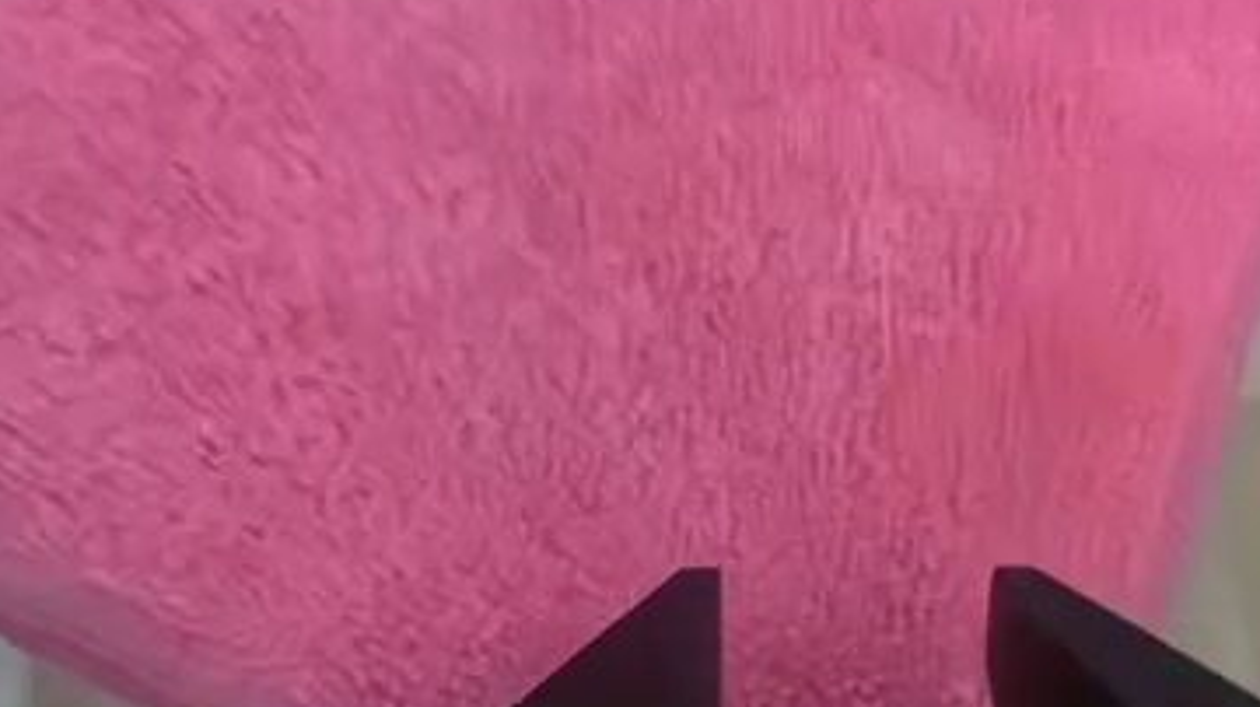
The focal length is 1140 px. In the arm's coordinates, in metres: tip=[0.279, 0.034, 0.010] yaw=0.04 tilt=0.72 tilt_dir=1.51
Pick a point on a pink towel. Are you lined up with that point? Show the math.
Pink towel: pixel (575, 183)
Going straight down, the gripper lands at: (853, 638)
Error right in the picture: about -0.034 m
Error up in the picture: about 0.055 m
Picture right, in the arm's axes = (cos(yaw), sin(yaw)) = (cos(0.04), sin(0.04)) = (0.999, 0.040)
Picture up, in the arm's axes = (-sin(yaw), cos(yaw)) = (-0.040, 0.999)
Move = error right * picture right + error up * picture up = -0.034 * (0.999, 0.040) + 0.055 * (-0.040, 0.999) = (-0.036, 0.054) m
New position = tip + move = (0.279, 0.034) + (-0.036, 0.054) = (0.243, 0.088) m
Distance to move = sqrt((-0.036)^2 + 0.054^2) = 0.065 m
Lined up (within 0.02 m)? 0.065 >= 0.02, so no
